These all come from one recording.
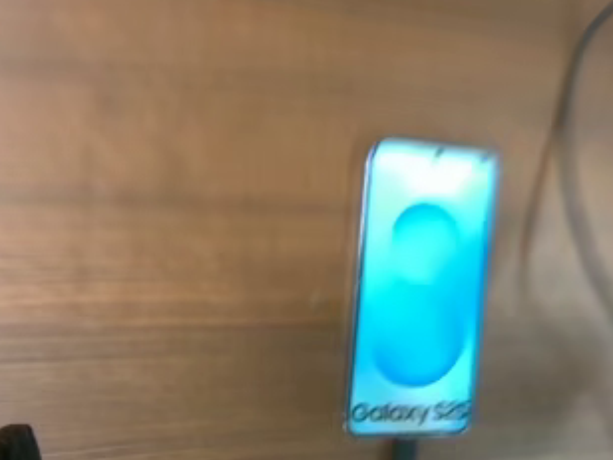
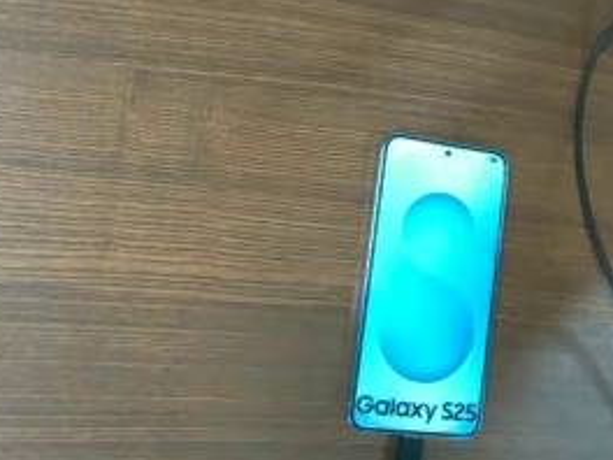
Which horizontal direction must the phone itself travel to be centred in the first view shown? left
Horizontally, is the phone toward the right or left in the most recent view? right
